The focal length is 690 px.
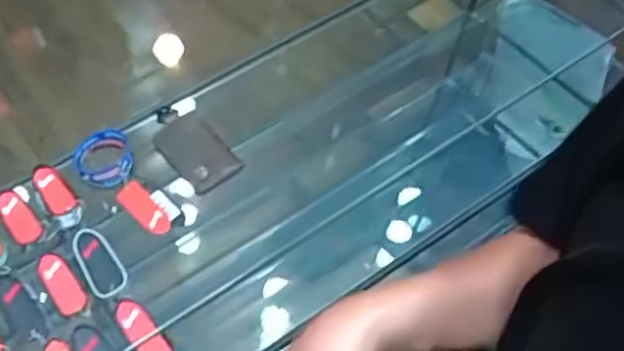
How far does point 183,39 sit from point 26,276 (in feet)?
7.318

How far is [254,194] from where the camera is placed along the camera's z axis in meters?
1.445

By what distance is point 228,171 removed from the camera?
0.818 metres

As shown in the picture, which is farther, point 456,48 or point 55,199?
point 456,48

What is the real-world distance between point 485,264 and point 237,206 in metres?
0.983

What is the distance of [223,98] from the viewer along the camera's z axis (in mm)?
1874

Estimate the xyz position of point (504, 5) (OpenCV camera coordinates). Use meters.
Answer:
(0.331, -0.300, 1.274)

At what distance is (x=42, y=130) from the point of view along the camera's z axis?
1972 millimetres

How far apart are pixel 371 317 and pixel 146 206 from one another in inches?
15.41

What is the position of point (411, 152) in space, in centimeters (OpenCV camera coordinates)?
(20.7, -5.1, 153.3)

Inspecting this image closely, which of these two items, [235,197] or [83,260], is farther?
[235,197]

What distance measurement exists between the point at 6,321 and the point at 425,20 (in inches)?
40.42

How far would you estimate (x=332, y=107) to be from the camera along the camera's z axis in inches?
55.18

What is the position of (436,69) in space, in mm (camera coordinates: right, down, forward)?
(245, -213, 1440)

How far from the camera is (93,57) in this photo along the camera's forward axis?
2024 millimetres

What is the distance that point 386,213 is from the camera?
159.9 centimetres

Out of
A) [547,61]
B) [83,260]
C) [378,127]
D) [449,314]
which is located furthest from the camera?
[378,127]

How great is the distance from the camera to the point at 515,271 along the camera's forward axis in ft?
1.644

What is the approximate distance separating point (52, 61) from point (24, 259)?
1381 mm

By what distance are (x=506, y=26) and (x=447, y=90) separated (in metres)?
0.205

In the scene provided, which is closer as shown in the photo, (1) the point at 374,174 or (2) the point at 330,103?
(2) the point at 330,103

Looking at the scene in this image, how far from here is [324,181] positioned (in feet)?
4.926

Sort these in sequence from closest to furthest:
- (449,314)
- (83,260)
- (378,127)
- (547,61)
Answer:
(449,314) < (83,260) < (547,61) < (378,127)
